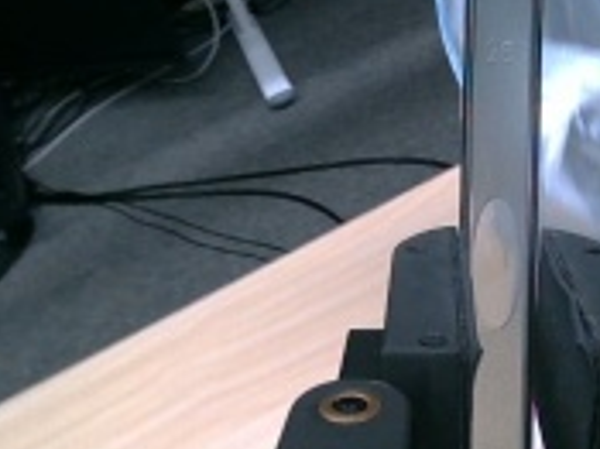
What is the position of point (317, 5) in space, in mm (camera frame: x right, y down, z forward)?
(58, -631, 2189)

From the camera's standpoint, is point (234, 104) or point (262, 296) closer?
point (262, 296)

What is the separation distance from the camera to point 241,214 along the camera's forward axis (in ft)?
5.39

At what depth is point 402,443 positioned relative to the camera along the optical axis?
0.07 m

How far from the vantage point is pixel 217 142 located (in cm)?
185.3

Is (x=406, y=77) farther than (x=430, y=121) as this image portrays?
Yes

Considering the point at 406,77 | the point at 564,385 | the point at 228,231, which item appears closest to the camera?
the point at 564,385

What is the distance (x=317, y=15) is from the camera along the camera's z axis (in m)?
2.15

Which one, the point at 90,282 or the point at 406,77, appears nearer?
the point at 90,282

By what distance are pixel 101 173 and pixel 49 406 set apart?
1.44 metres

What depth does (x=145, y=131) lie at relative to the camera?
1.98 meters

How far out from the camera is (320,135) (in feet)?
5.72

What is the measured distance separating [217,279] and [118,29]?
794 millimetres

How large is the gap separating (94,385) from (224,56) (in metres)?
1.72

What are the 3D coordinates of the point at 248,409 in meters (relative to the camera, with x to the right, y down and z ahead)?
(-0.030, 0.114, 0.466)

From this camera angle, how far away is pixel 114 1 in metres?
1.90

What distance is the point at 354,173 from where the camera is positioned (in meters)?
1.62

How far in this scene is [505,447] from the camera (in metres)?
0.09

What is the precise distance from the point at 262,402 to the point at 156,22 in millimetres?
1612

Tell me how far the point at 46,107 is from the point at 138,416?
1.87 meters

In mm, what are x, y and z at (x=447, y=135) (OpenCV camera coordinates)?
(324, -195, 1603)

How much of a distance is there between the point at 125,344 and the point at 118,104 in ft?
5.46

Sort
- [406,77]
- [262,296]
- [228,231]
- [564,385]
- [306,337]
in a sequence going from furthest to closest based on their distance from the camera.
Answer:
[406,77]
[228,231]
[262,296]
[306,337]
[564,385]
